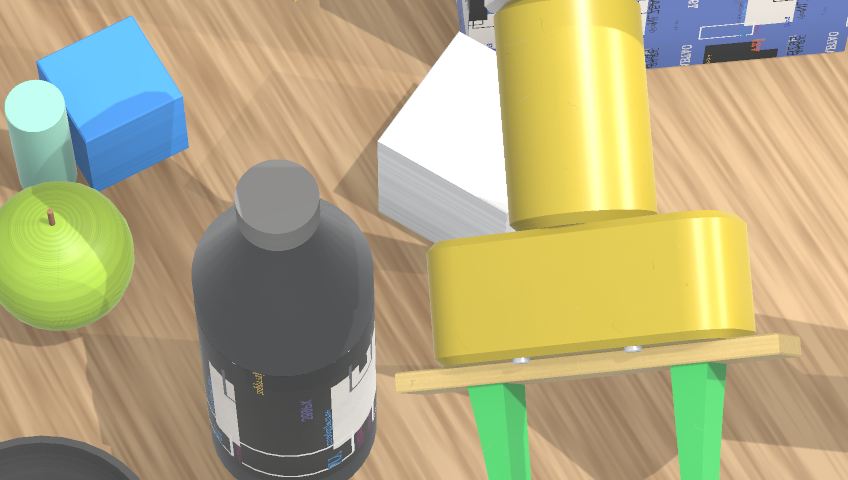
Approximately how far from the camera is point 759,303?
4.498 ft

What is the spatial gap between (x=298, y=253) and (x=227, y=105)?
0.776ft

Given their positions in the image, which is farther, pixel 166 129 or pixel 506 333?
pixel 166 129

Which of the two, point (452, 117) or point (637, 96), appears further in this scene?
point (452, 117)

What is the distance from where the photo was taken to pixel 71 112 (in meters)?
1.36

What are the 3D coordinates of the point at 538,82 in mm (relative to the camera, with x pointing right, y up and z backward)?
(33, 45, -946)

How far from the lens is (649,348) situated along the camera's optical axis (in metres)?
0.94

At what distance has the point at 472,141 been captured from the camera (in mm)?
1336

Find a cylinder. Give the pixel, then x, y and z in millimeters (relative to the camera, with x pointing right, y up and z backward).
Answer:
(40, 133), at (-154, 43, -1342)

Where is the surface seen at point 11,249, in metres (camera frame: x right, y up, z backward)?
(-0.164, -0.004, -1.323)

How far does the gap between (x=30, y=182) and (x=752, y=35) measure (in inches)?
12.17

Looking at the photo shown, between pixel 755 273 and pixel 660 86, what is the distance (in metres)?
0.10

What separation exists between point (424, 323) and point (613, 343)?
17.08 inches

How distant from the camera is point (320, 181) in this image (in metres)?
1.40

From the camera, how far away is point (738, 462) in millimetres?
1338

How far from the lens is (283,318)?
1202mm

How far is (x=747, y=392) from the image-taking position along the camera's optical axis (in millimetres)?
1352

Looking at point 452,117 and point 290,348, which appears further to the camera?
point 452,117
